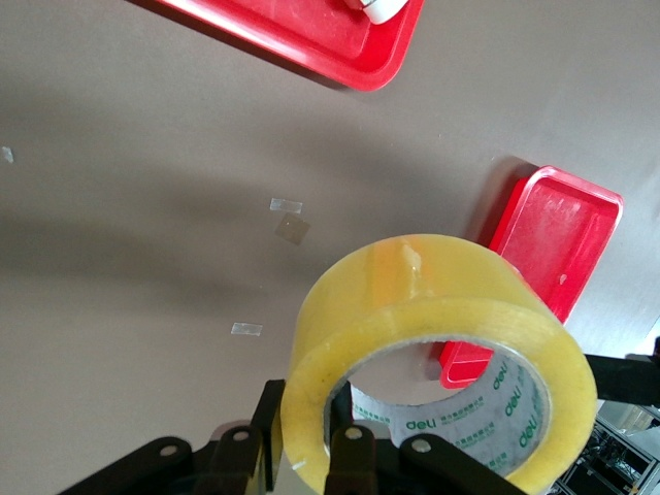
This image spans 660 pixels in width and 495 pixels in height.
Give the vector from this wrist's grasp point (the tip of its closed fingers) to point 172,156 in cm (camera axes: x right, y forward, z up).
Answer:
(-11.4, 14.4, 13.6)

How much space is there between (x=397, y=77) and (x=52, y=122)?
283 mm

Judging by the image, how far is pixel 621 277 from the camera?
804 mm

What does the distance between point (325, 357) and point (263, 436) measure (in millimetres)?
32

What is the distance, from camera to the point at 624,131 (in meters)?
0.60

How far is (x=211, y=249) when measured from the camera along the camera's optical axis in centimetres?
35.4

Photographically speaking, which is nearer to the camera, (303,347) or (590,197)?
(303,347)

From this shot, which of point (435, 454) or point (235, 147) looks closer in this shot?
point (435, 454)

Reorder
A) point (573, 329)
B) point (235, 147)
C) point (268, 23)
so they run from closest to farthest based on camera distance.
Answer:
point (268, 23) < point (235, 147) < point (573, 329)

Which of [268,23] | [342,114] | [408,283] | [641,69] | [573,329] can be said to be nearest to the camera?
[408,283]

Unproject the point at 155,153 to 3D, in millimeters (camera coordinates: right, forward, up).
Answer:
(-135, 301, 75)

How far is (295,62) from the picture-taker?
0.986 ft

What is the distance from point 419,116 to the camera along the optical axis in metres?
0.41

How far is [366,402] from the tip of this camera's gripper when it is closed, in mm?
39

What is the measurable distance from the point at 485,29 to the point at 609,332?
2.611 ft

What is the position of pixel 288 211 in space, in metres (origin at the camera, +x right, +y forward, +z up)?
(-0.042, 0.377, 0.038)

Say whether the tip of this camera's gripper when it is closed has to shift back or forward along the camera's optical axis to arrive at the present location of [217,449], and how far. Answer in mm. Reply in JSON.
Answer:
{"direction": "back", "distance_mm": 53}

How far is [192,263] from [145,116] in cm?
12.6

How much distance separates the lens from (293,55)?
0.974 ft

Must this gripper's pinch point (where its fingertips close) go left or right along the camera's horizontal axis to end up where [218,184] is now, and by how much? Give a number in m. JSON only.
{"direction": "left", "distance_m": 0.086}

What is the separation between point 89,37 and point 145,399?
1.015ft

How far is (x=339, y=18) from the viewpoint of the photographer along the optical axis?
325mm

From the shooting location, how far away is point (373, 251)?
151mm

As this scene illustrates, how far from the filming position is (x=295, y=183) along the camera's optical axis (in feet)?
1.21

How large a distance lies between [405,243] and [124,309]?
0.28m

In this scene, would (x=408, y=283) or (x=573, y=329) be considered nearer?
(x=408, y=283)

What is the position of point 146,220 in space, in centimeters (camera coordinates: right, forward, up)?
(-14.9, 31.8, 2.5)
